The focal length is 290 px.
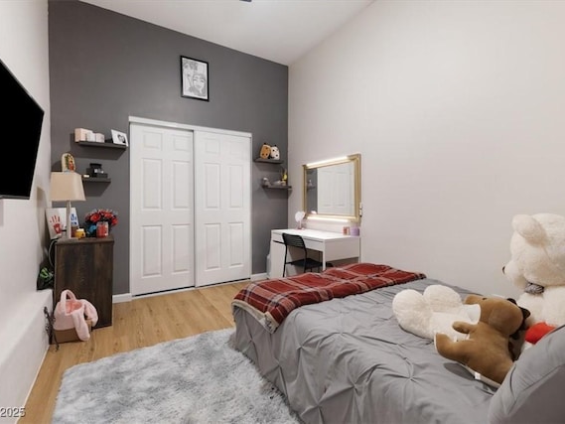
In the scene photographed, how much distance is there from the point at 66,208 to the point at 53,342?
1.23m

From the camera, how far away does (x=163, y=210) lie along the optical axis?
3398mm

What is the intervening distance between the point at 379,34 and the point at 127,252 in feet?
11.5

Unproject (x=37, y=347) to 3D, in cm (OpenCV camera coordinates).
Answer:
(-159, 87, 188)

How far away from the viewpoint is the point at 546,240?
1237 millimetres

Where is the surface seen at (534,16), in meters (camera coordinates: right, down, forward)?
(1.55, -1.21, 1.74)

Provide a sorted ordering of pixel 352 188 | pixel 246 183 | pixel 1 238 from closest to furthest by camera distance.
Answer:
pixel 1 238, pixel 352 188, pixel 246 183

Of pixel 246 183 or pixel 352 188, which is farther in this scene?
pixel 246 183

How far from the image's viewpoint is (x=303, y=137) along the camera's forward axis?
394cm

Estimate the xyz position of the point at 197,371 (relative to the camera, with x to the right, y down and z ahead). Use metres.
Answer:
(-0.55, 1.03, 1.85)

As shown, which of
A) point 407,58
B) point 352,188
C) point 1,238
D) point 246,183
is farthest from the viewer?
point 246,183

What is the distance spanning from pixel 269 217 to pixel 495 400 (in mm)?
3478

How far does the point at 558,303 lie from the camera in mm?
1160

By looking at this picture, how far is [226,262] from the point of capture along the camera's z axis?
12.5ft

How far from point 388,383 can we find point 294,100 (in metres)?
3.82

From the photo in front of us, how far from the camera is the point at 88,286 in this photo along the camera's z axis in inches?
98.0

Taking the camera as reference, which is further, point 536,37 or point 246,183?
point 246,183

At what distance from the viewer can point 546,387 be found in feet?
2.15

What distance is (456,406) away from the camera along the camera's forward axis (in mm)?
899

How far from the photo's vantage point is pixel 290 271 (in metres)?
3.47

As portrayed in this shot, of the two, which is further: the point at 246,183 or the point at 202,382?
the point at 246,183

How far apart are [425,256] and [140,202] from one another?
9.80 feet

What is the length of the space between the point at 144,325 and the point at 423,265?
2.52 m
